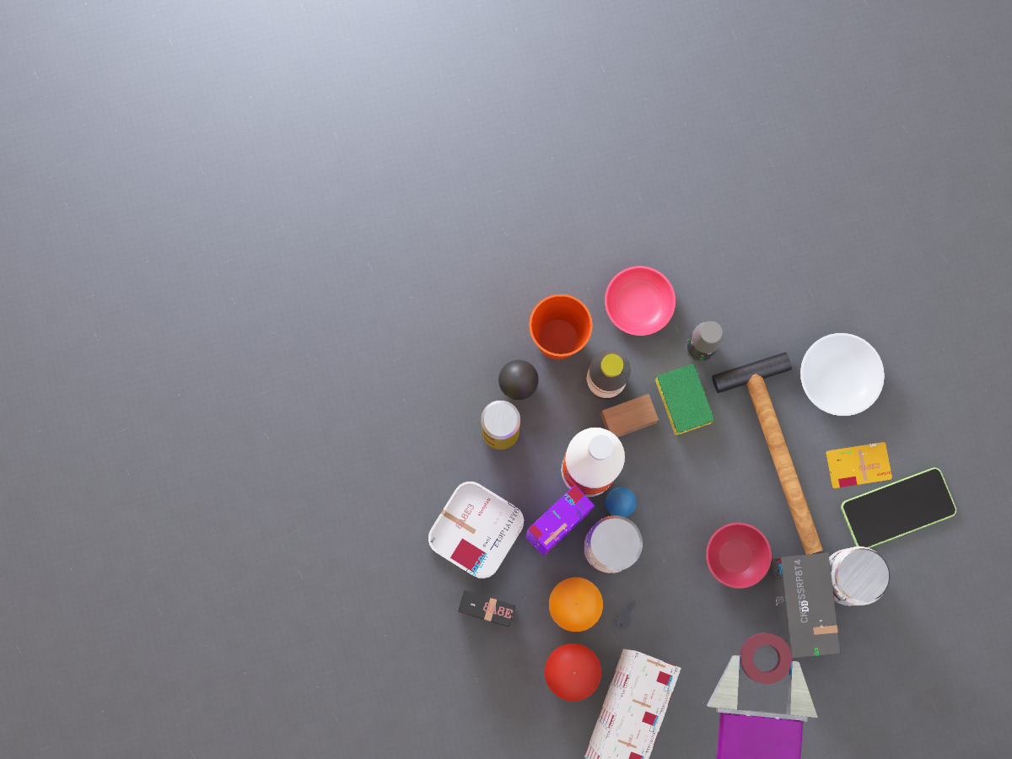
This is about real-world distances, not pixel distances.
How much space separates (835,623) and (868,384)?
0.350m

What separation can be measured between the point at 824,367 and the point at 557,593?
0.504 meters

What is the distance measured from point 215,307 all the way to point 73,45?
1.474 ft

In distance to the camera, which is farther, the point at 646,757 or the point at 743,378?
the point at 743,378

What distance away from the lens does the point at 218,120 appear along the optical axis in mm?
2389

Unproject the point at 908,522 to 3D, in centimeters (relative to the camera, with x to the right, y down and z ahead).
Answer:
(56.6, 20.1, 229.5)

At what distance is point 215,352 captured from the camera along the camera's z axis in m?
2.337

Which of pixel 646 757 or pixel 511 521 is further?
pixel 511 521

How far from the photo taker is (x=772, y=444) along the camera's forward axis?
2.296 metres

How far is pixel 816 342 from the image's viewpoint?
90.96 inches

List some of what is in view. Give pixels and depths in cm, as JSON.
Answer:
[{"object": "hammer", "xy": [774, 437], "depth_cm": 229.5}, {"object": "tray", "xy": [476, 530], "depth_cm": 229.7}]

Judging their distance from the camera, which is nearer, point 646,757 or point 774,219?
point 646,757

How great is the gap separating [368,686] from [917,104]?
3.796 feet

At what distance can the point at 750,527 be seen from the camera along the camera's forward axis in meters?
2.270

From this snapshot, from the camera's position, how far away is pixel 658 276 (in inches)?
91.96

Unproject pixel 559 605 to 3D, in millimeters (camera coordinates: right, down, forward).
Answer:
(73, 307, 2222)

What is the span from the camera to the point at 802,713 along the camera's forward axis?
6.227 feet

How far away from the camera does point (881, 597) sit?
7.505 ft
